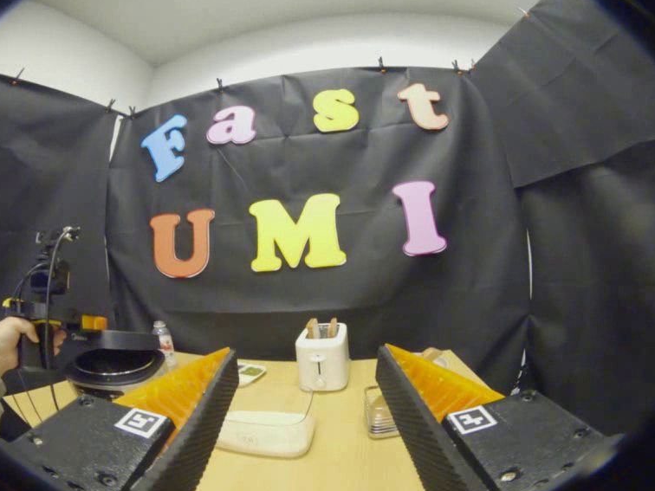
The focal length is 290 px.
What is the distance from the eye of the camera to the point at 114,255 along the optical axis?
100.7 cm

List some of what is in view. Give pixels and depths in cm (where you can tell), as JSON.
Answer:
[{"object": "toaster", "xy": [322, 361], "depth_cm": 63.9}, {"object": "table", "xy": [342, 480]}]

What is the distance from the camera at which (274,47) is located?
129.9cm

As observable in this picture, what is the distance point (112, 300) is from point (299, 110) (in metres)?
1.300

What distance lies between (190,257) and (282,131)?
71.5cm

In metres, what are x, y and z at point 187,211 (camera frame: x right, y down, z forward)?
(-0.580, -0.160, 1.050)

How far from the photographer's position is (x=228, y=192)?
106.0 cm

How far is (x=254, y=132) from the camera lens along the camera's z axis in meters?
1.088

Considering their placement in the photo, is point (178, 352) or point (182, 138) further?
point (182, 138)

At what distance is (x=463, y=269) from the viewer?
946 mm

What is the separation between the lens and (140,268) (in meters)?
1.012

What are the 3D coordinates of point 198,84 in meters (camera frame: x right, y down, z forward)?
(-0.796, -1.180, 1.366)

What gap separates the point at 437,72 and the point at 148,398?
163.3 centimetres

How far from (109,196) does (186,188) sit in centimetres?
44.4

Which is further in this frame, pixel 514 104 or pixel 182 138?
pixel 182 138

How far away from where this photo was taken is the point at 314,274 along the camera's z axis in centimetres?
100.1

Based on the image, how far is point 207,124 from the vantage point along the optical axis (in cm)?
109.9
